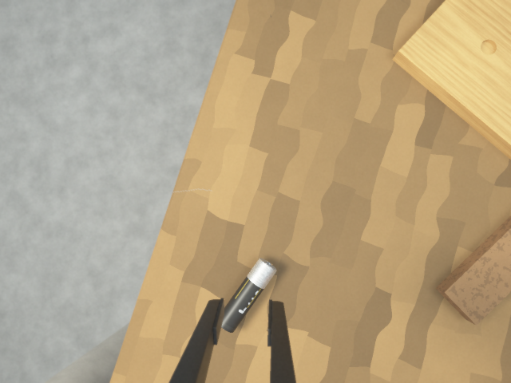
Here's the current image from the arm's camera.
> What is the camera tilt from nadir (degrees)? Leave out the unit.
6
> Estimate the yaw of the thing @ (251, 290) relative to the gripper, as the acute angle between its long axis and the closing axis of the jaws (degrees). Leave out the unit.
56
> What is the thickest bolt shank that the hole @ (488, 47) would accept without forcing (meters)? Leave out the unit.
0.010
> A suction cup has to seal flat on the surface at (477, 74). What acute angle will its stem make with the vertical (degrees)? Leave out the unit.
0
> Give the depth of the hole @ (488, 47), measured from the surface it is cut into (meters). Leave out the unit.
0.003
